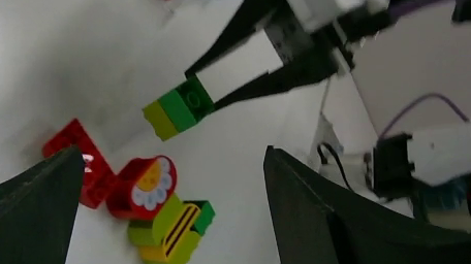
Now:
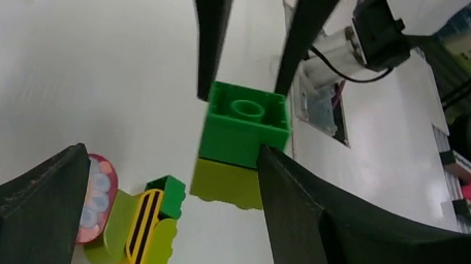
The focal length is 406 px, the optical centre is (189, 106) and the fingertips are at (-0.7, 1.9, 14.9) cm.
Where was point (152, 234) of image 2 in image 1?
[182, 238]
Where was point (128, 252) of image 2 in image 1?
[164, 242]
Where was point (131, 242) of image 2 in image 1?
[168, 236]
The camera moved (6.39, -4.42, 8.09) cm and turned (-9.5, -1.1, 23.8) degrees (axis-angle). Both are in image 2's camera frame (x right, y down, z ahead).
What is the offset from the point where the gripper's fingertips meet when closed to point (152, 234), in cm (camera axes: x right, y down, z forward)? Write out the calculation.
Same point in image 1: (182, 238)
Lens distortion: small
Corrected for the turn = (182, 238) rotated by (9.5, 1.1, -23.8) degrees = (228, 159)
Parallax in x = 228 - 152 = 76 px
Pixels from centre = 228 - 189 = 39 px
Depth = (focal length * move right - pixels from centre * move ahead) / parallax = (406 * 6.39 - 39 * 8.09) / 76 = (2594.34 - 315.51) / 76 = 2278.83 / 76 = 30.0 cm
Right of the camera = (x - centre x) * depth / focal length = (152 - 189) * 30.0 / 406 = -2.7 cm
Down from the camera = (y - centre y) * depth / focal length = (234 - 106) * 30.0 / 406 = 9.5 cm
From the fingertips = (right, down, depth) - fingertips = (-2.7, 9.5, 30.0) - (-0.7, 1.9, 14.9) = (-2.0, 7.6, 15.1) cm
Is that point where the fingertips would close? no
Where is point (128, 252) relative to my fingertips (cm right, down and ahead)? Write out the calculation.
Same point in image 1: (164, 242)
Lens distortion: small
Corrected for the turn = (164, 242) rotated by (9.5, 1.1, -23.8) degrees = (214, 169)
Parallax in x = 214 - 128 = 86 px
Pixels from centre = 214 - 189 = 25 px
Depth = (focal length * move right - pixels from centre * move ahead) / parallax = (406 * 6.39 - 25 * 8.09) / 86 = (2594.34 - 202.25) / 86 = 2392.09 / 86 = 27.8 cm
Right of the camera = (x - centre x) * depth / focal length = (128 - 189) * 27.8 / 406 = -4.2 cm
Down from the camera = (y - centre y) * depth / focal length = (252 - 106) * 27.8 / 406 = 10.0 cm
From the fingertips = (right, down, depth) - fingertips = (-4.2, 10.0, 27.8) - (-0.7, 1.9, 14.9) = (-3.5, 8.1, 12.9) cm
Is that point where the fingertips would close? no
